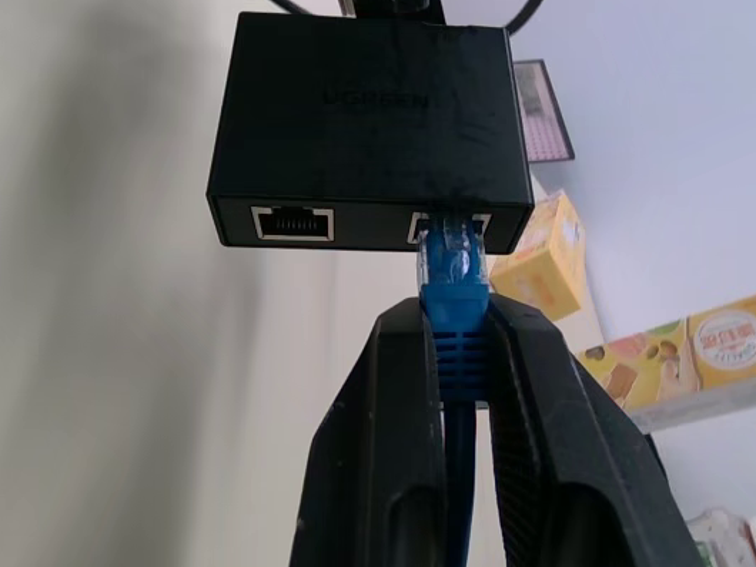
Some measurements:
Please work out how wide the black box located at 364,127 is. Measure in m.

about 0.062 m

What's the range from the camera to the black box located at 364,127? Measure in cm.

about 11.5 cm

